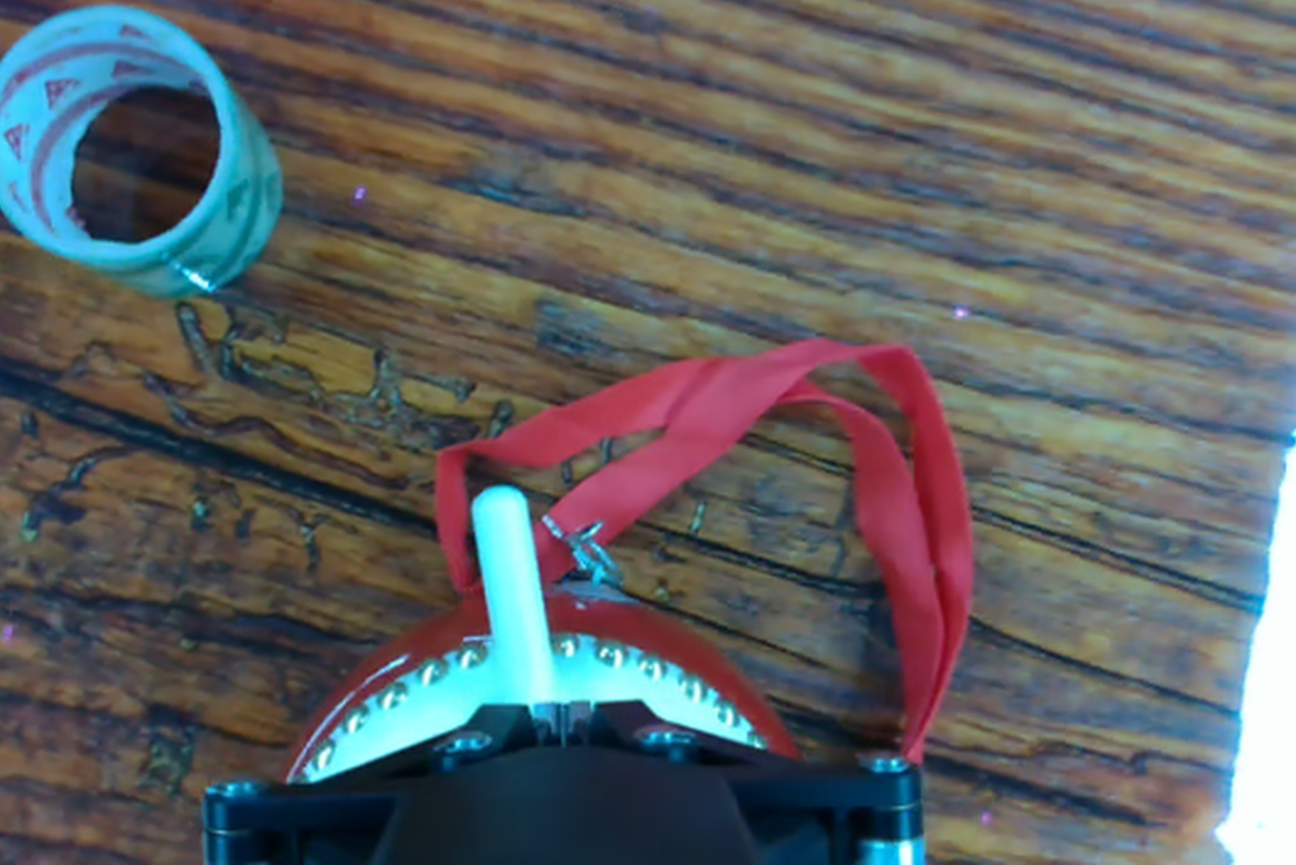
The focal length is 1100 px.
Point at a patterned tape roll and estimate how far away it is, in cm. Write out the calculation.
Position in the image: (106, 52)
Endpoints: (79, 260), (190, 38)
Size in the image = √((190 - 79)² + (260 - 38)²) = 248 px
Actual size ≈ 8.4 cm
Distance = focal length × actual size / size in the image = 1100 × 8.4 / 248 = 37.3 cm
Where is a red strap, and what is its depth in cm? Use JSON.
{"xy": [699, 400], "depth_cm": 42.1}
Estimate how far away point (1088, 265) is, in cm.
43.8
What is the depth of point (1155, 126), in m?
0.441
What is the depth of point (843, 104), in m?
0.440
